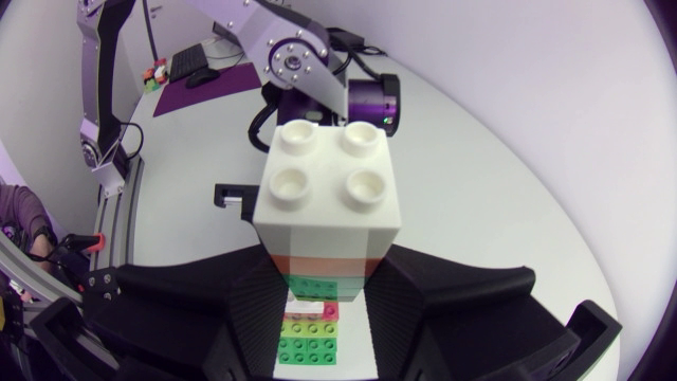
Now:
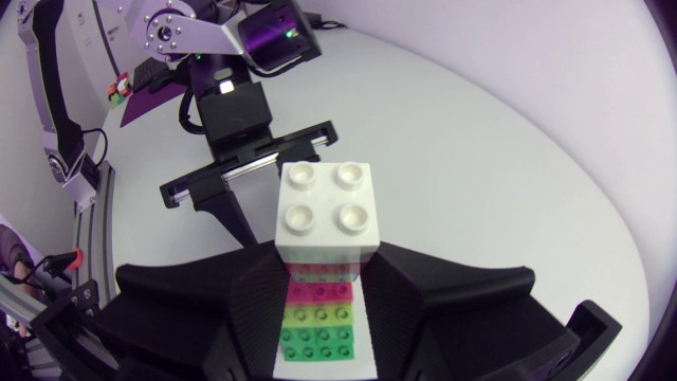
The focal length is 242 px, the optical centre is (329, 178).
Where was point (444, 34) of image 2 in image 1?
[478, 82]
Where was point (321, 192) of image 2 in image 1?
moved
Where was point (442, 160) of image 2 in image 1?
[450, 213]
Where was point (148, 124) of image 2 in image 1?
[183, 120]
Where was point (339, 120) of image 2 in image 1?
hidden
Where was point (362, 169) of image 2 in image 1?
moved
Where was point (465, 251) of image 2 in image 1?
hidden
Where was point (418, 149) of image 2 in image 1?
[430, 199]
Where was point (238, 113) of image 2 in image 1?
hidden
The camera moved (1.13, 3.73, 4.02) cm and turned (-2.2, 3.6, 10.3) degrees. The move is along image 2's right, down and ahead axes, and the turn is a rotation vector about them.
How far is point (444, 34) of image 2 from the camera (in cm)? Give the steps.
Same point in image 1: (478, 82)
Lens distortion: too large to triangulate
Depth: about 53.7 cm
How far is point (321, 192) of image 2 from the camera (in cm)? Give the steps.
Same point in image 1: it moved, so can't triangulate
Depth: about 8.9 cm
